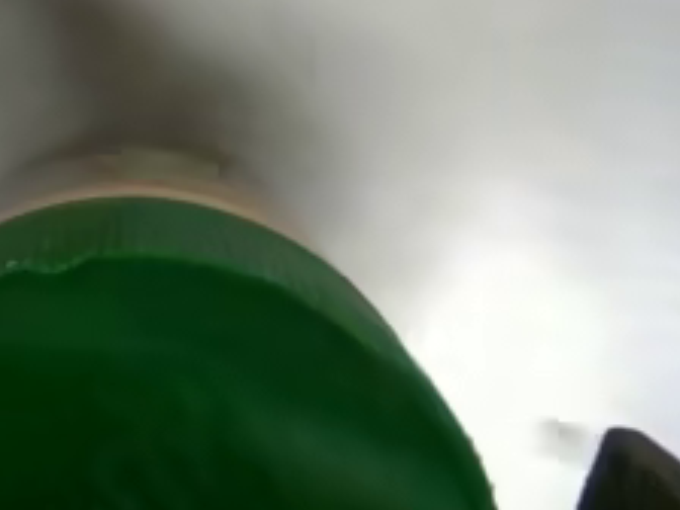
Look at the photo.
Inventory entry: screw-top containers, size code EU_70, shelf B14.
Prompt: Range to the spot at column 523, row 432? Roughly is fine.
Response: 0.18 meters

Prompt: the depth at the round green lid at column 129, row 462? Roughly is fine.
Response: 0.08 meters

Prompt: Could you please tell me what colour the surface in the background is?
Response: Whitish grey

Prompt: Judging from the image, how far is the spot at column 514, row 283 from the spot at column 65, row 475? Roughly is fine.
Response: 0.11 meters

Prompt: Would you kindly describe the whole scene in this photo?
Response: A round green lid, seen very close up, fills the lower left of the view. Behind it is a blurry, pale surface with a bright patch of light and a darker shadow near the top left. A dark object, possibly part of the gripper, pokes in at the bottom right corner.

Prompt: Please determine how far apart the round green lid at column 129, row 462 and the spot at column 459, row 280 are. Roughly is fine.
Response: 0.11 meters

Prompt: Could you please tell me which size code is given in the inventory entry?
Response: The size code given is EU_70.

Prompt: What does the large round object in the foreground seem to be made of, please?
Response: Plastic, it seems

